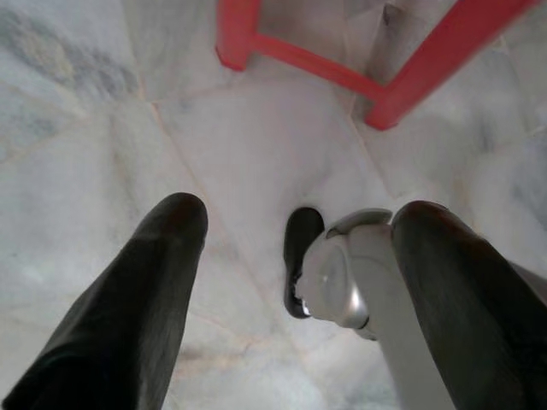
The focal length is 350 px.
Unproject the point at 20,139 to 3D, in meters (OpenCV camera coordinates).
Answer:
(-0.427, -0.108, 0.579)

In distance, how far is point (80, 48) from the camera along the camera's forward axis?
57.4 centimetres

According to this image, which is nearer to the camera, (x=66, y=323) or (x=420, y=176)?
(x=66, y=323)

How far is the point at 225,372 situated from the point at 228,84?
0.509 m

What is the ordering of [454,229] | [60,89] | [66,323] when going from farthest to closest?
[60,89] > [454,229] > [66,323]

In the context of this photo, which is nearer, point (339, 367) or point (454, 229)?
point (454, 229)

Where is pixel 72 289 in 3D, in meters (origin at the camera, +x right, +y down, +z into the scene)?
(-0.352, 0.150, 0.598)

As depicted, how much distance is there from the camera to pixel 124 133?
0.586 metres

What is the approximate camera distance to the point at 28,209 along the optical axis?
0.587 m

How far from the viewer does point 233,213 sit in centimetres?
60.5

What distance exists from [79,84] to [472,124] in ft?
2.268

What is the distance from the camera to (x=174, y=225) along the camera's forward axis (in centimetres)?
8.3

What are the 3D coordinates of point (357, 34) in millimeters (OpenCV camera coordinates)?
(144, -293, 596)

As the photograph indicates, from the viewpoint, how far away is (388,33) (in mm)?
599

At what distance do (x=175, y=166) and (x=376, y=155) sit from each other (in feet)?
1.159

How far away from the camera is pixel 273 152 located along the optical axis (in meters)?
0.603

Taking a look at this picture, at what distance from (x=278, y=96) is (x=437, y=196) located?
340mm

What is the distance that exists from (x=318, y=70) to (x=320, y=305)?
1.074 feet

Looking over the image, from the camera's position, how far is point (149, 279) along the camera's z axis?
0.209 feet

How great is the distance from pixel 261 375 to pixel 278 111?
18.58 inches

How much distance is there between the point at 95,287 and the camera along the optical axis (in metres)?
0.062

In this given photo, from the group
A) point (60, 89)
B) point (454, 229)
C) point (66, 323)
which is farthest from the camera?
point (60, 89)

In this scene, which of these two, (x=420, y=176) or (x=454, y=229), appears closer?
(x=454, y=229)
